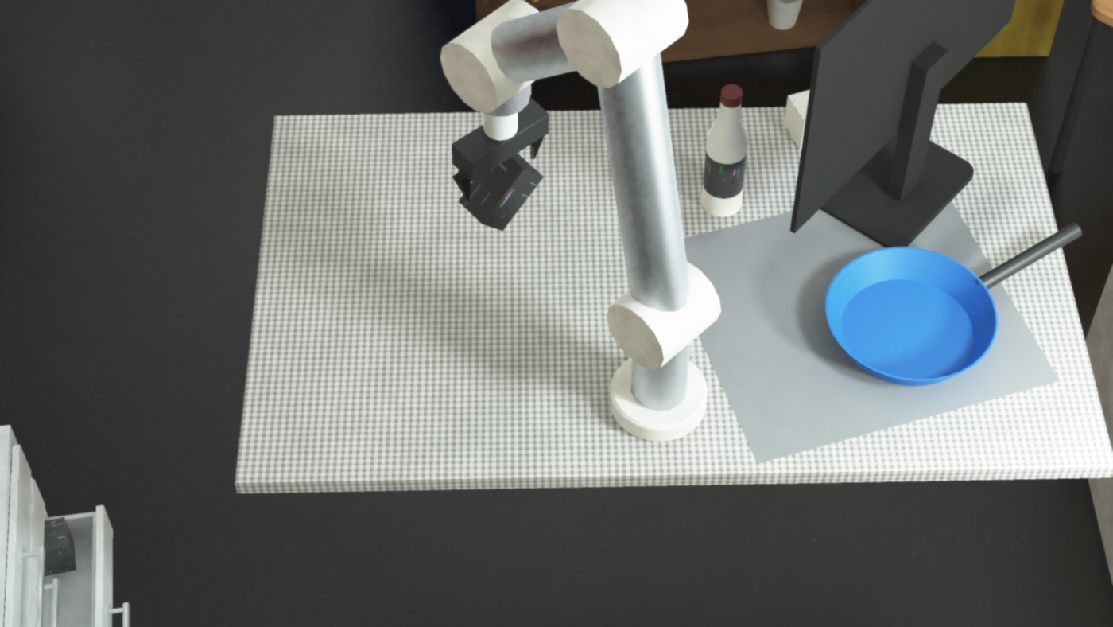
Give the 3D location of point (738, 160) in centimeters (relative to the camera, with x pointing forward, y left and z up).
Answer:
(266.5, -26.4, 22.1)

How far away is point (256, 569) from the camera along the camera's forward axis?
329.7 centimetres

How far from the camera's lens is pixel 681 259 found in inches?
90.38

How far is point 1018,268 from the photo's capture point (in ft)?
8.609

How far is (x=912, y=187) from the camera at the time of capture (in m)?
2.766

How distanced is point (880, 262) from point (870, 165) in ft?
0.693

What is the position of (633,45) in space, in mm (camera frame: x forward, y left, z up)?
(2023, -84, 294)

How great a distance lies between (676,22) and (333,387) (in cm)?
79.6

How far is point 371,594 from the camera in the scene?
10.705 ft

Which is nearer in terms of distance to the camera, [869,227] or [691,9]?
[869,227]

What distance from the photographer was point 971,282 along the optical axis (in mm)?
2624

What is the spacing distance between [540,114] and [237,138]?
1.674 m

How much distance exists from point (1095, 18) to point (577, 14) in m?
1.842

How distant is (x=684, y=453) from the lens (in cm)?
249.1

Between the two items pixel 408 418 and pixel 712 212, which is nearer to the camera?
pixel 408 418

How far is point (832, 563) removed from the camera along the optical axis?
329.6 cm

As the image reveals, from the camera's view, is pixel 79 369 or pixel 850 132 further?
pixel 79 369
